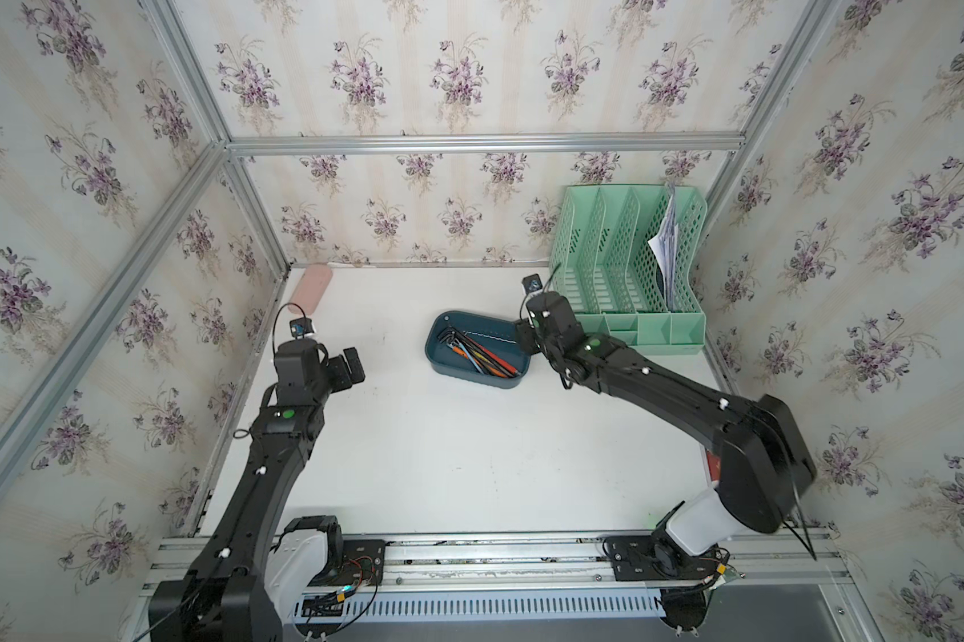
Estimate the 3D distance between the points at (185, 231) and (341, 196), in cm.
37.2
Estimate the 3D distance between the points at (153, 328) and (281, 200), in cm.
46.3
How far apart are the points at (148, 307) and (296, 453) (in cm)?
46.2
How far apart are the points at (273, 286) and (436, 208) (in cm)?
54.4
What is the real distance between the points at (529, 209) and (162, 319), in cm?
88.2
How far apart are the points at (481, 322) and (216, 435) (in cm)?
66.2
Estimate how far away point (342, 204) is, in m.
1.11
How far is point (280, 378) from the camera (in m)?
0.61
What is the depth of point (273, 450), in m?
0.53
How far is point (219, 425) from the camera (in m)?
0.96
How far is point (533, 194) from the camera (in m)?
1.12
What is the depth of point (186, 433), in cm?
85.2
